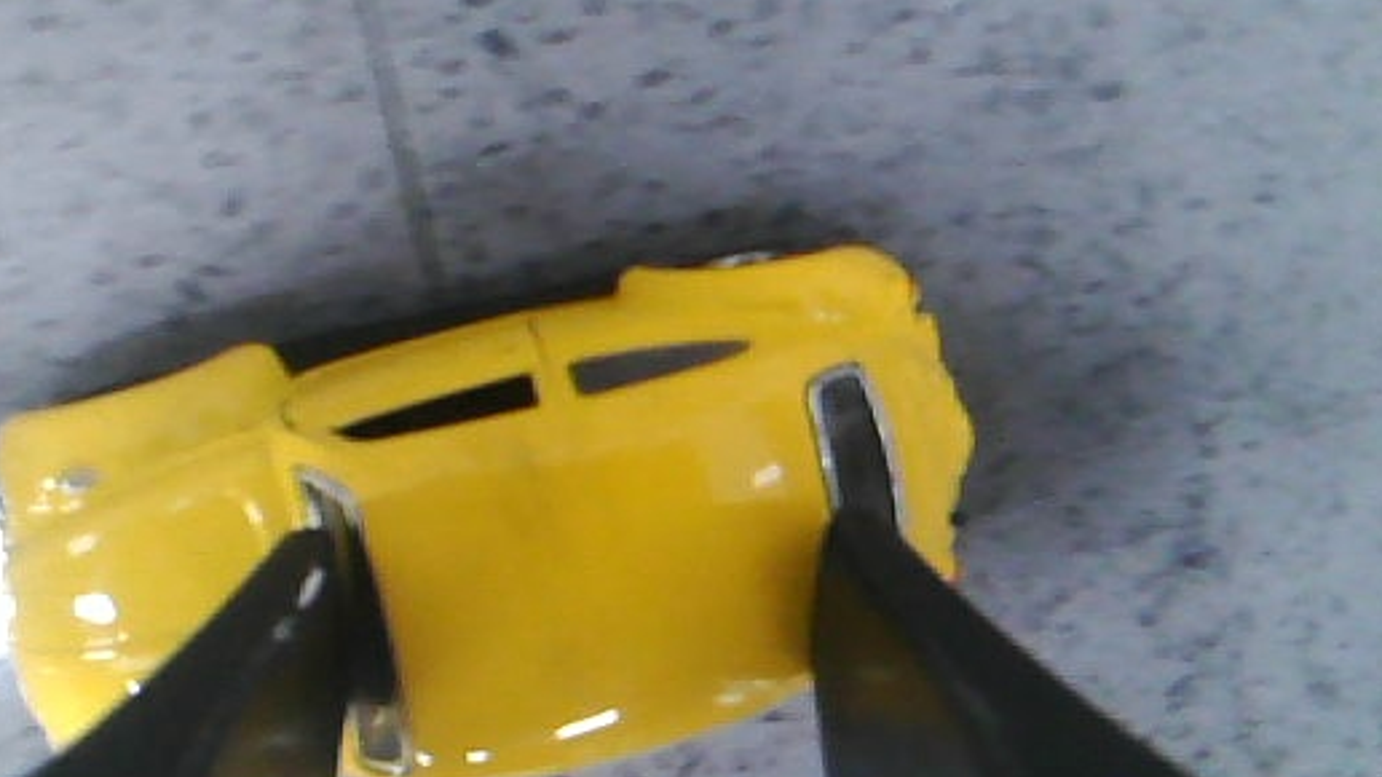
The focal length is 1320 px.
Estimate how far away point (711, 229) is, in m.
0.157
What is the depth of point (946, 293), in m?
0.163
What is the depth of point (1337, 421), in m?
0.173
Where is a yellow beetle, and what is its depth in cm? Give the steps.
Location: (579, 494)
Endpoints: (14, 635), (967, 446)
Size in the image = sqrt((967 - 14)**2 + (635 - 446)**2) = 972 px
Real size ~ 8.9 cm
Depth = focal length * real size / size in the image = 1320 * 8.9 / 972 = 12.1 cm
